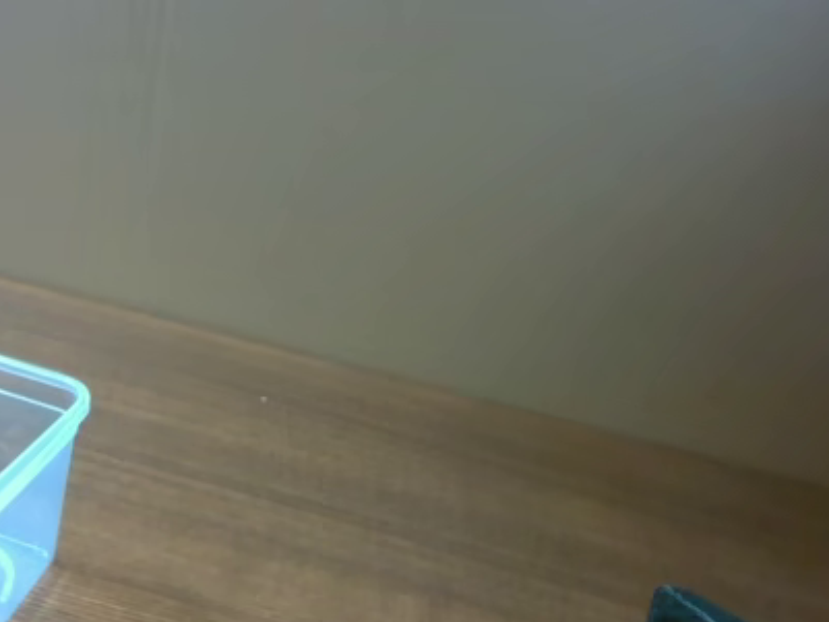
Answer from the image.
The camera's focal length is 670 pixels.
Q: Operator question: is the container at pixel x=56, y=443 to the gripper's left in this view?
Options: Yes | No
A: Yes
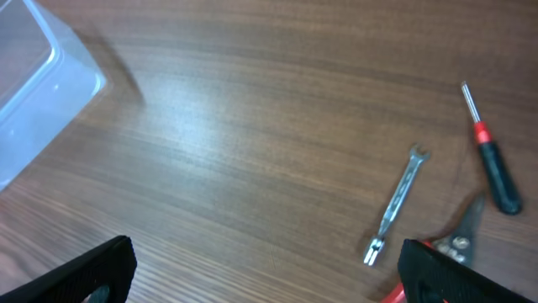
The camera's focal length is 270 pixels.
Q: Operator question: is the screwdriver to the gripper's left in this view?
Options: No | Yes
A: No
